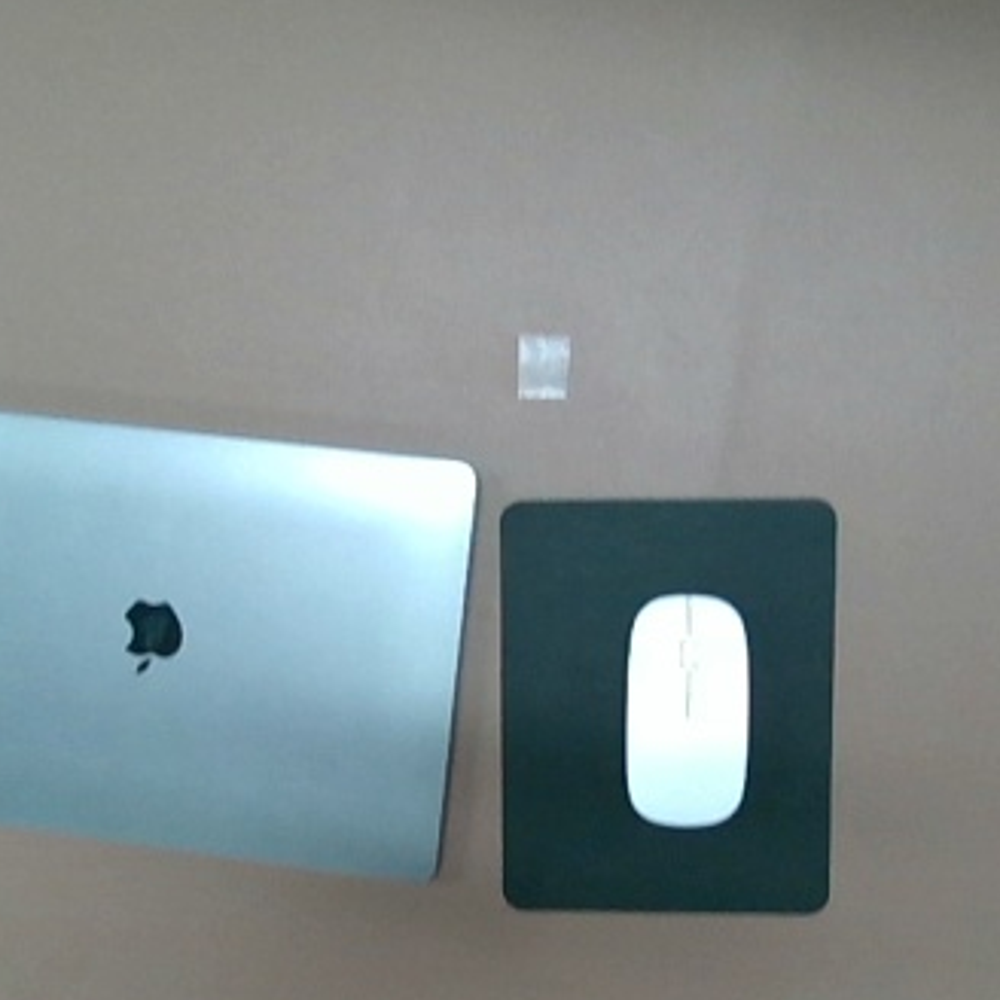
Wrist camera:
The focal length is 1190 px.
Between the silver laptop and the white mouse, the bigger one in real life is the silver laptop.
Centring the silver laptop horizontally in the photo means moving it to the right.
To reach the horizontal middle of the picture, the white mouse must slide left.
